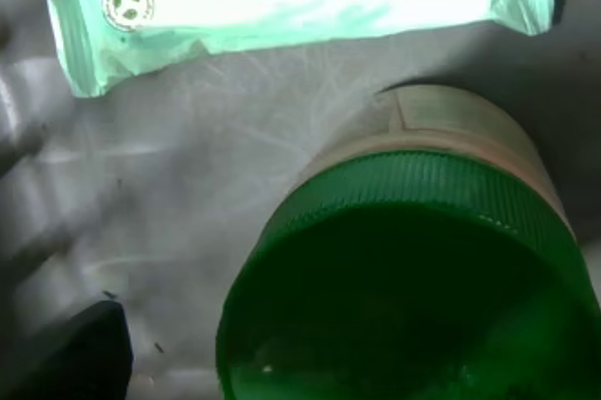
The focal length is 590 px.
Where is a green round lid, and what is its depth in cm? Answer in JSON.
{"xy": [415, 339], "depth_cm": 9.2}
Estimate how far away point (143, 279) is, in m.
0.199
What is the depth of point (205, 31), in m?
0.149
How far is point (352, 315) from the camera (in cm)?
9.2
